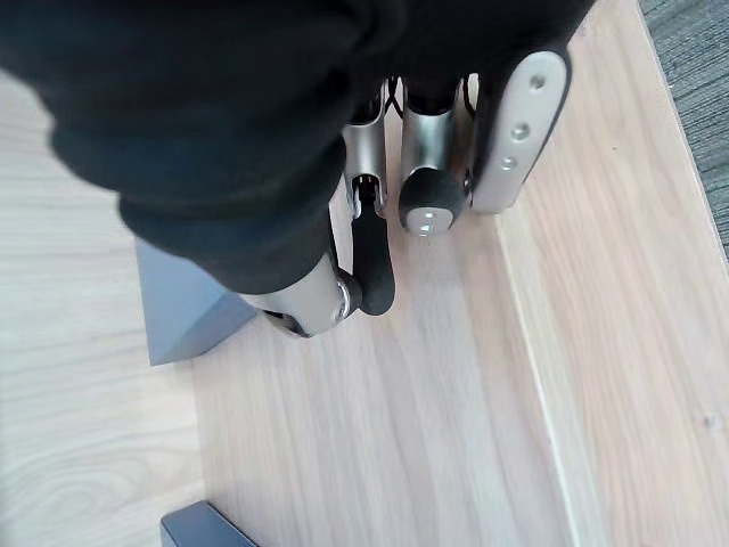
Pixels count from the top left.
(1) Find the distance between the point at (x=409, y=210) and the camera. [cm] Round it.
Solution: 11 centimetres.
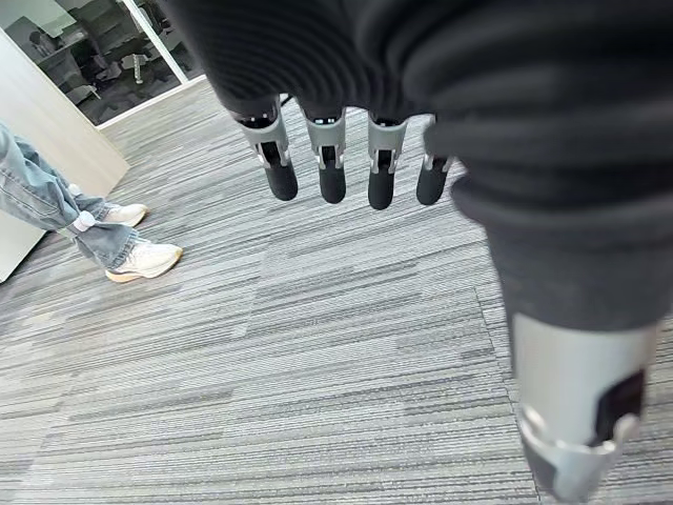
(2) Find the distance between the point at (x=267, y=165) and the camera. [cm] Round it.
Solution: 15 centimetres.
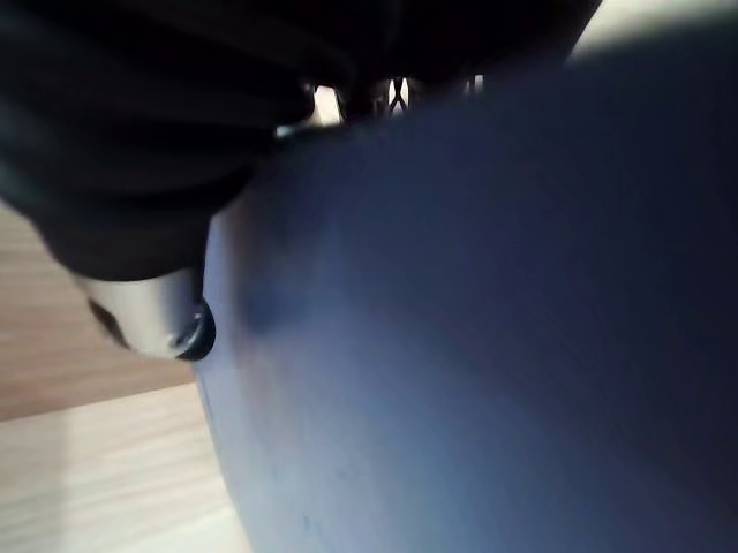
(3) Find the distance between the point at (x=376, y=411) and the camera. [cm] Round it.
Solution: 8 centimetres.
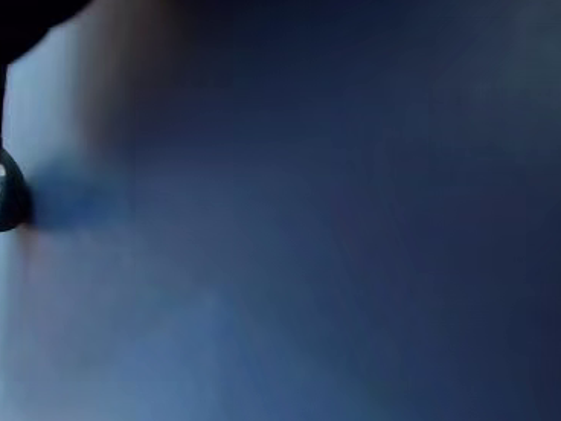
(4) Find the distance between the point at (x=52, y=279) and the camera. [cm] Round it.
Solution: 11 centimetres.
